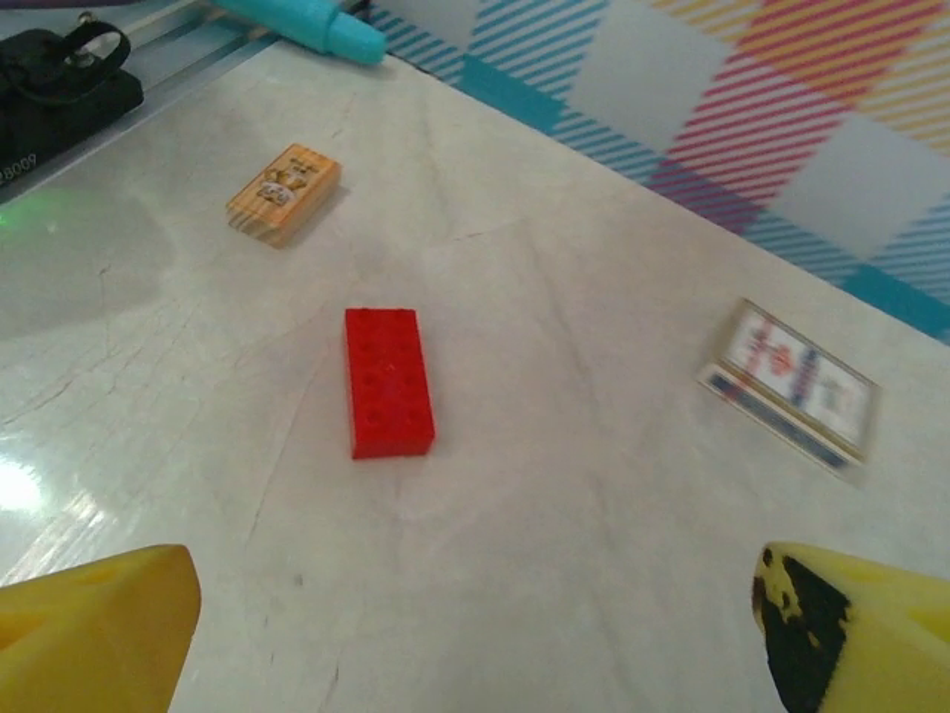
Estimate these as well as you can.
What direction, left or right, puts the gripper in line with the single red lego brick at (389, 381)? Left
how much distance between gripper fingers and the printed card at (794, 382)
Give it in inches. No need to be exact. 11in
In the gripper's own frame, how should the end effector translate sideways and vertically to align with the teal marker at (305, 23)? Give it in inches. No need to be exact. Left by 4in / up by 4in
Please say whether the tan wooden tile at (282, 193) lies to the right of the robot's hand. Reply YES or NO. NO
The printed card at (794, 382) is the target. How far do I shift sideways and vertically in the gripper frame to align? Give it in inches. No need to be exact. Right by 7in / down by 3in
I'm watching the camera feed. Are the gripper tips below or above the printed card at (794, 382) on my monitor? Below
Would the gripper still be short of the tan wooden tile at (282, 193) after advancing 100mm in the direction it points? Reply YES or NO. YES
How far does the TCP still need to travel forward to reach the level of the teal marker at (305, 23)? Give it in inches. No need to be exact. 14in
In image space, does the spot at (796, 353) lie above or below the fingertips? Above
